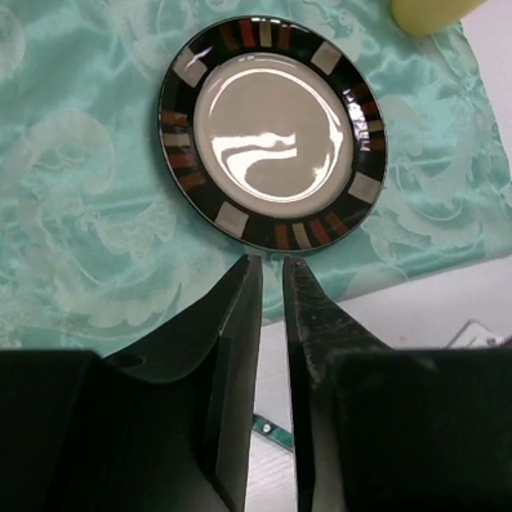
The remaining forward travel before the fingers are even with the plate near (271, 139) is two hundred sixty-five millimetres.
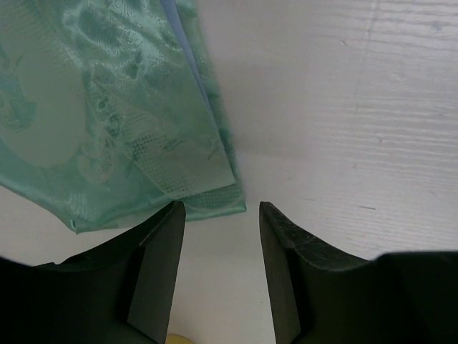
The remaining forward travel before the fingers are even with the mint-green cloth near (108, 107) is fifty-eight millimetres.
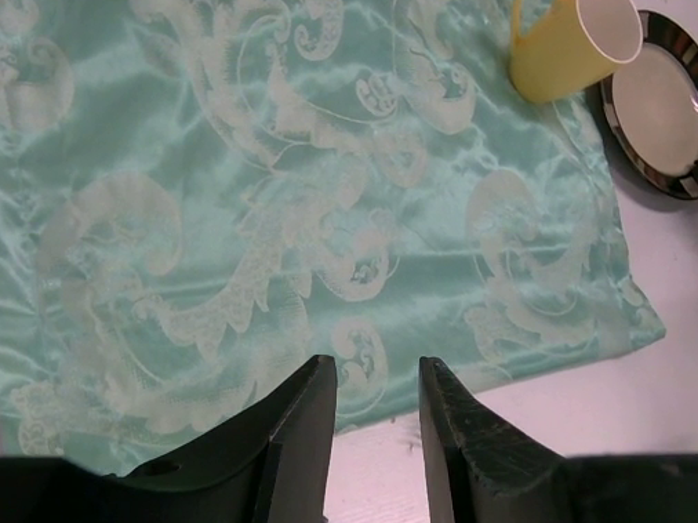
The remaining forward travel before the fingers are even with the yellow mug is three hundred seventy-five millimetres.
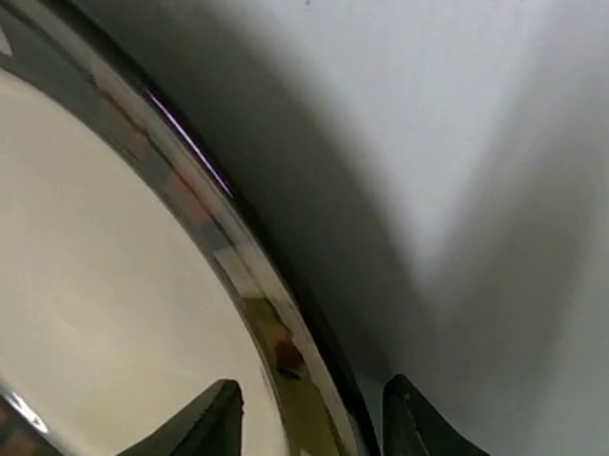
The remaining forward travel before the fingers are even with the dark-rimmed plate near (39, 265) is fifty-two millimetres.
